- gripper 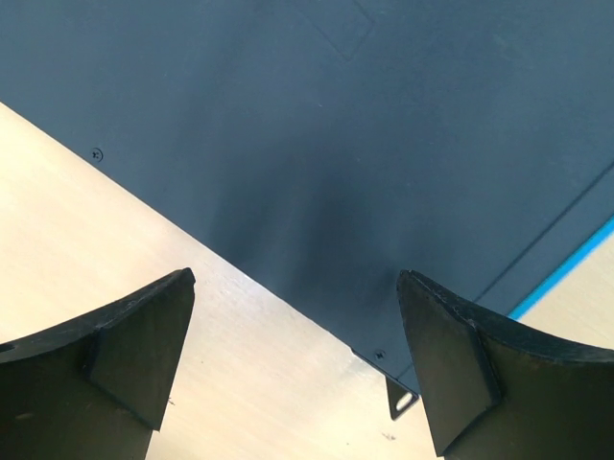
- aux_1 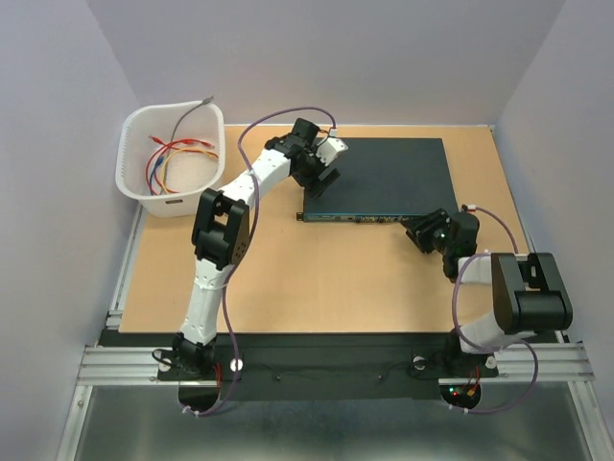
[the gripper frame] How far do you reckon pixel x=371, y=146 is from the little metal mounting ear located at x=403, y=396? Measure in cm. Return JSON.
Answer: {"result_cm": 12.7}
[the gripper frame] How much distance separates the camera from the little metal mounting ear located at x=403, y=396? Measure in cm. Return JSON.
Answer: {"result_cm": 19.1}
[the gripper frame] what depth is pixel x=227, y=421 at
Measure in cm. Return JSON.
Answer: {"result_cm": 25.1}
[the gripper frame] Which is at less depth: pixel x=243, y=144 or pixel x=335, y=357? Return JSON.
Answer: {"result": "pixel x=243, y=144"}
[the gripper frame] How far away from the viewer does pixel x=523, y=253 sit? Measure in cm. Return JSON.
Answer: {"result_cm": 15.5}
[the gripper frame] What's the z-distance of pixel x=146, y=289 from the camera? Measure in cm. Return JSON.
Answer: {"result_cm": 11.9}
